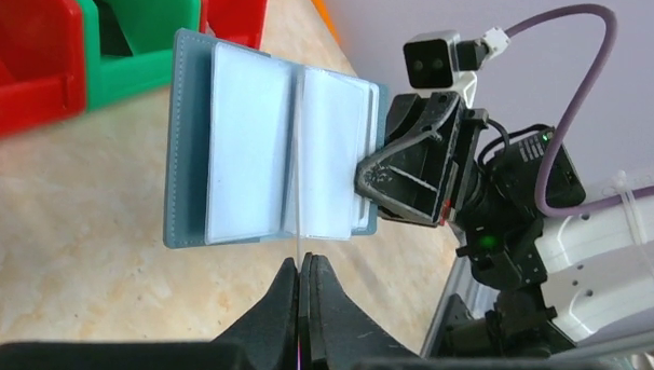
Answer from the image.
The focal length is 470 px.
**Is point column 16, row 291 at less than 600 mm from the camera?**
yes

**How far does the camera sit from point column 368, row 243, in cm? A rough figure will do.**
about 58 cm

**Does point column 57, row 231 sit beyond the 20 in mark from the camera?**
no

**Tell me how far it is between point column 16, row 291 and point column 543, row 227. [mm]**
about 400 mm

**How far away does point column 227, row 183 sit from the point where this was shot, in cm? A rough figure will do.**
about 23 cm

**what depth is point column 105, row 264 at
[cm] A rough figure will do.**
about 30 cm

